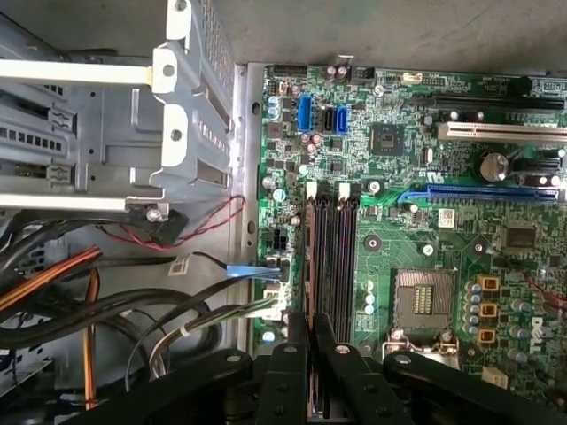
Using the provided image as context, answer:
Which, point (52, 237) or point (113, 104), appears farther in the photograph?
point (113, 104)

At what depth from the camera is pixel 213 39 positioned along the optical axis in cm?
16.5

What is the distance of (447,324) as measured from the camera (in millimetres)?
244

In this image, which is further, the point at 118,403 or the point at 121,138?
the point at 121,138

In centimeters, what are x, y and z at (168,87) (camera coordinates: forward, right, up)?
(9.6, -3.2, 3.6)

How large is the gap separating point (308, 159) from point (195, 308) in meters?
0.125

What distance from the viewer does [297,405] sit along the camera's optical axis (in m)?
0.079

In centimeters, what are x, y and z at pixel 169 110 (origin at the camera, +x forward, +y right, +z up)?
(9.6, -3.2, 2.9)

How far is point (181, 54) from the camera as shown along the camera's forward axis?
105mm

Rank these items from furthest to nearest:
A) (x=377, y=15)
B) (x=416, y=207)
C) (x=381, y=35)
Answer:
(x=416, y=207)
(x=381, y=35)
(x=377, y=15)

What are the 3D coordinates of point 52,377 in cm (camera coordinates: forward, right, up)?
(24.1, -16.1, -11.2)

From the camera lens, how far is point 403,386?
0.331 feet

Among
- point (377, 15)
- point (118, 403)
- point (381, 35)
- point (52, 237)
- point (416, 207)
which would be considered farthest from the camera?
point (416, 207)

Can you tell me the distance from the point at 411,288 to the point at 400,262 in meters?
0.019

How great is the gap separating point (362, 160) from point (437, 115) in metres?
0.060

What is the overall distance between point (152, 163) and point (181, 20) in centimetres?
17.1

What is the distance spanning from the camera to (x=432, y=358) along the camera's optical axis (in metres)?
0.241

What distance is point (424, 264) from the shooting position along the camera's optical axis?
244 millimetres

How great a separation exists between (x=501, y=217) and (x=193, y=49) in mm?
229

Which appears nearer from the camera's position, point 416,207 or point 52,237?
point 52,237

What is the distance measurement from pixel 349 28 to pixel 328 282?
155 mm

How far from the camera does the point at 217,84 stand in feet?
0.588

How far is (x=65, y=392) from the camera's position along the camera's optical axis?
21.3 cm
